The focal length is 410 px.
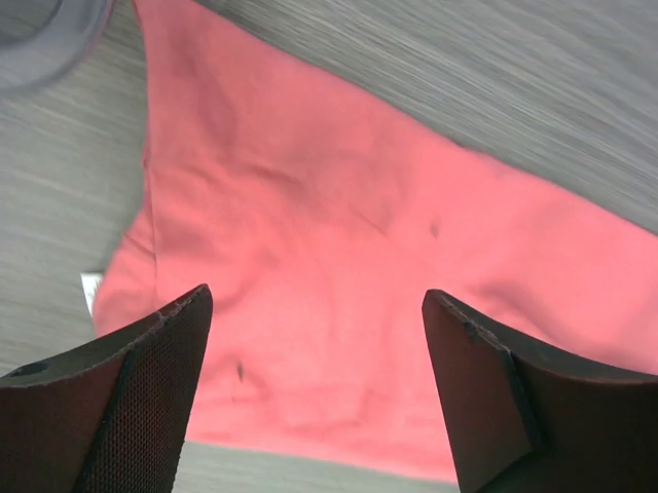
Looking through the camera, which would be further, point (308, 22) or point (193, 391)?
point (308, 22)

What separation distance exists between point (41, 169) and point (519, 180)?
0.274 metres

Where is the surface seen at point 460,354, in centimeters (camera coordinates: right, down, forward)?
(3.7, 3.0, 11.3)

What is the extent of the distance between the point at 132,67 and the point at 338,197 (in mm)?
126

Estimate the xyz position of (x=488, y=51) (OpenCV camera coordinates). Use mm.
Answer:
(91, -113, 229)

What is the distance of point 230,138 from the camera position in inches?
8.57

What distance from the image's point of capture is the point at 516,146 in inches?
9.81

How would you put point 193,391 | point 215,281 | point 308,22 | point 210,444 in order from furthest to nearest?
point 210,444 → point 215,281 → point 308,22 → point 193,391

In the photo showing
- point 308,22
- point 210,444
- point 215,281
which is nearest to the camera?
point 308,22

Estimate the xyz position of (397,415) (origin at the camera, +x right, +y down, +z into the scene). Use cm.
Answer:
(4.9, 12.2, 29.3)

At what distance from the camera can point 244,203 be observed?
22.9cm

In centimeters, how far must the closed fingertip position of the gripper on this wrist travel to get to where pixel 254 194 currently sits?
10.1

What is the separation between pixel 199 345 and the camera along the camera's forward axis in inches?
5.31

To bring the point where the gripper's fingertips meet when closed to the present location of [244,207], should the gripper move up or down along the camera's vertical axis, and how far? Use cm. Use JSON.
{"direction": "up", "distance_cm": 4.1}

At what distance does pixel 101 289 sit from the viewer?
0.230 metres

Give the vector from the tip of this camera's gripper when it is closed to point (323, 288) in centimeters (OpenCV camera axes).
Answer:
(-0.1, 0.6, 10.3)

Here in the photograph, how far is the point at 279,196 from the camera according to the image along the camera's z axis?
23.1 cm

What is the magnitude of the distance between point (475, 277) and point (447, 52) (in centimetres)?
14.1

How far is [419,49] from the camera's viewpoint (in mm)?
222

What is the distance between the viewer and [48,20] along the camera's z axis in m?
0.188

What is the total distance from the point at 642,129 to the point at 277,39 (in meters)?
0.240

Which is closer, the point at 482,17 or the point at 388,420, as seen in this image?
the point at 482,17

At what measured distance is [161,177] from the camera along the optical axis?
0.217 meters

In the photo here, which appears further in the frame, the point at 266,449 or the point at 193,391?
the point at 266,449

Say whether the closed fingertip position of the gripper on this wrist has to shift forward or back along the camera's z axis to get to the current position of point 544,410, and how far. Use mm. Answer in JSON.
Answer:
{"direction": "back", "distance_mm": 78}

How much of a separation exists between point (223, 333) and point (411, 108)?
17.6 centimetres

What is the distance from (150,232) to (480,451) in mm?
196
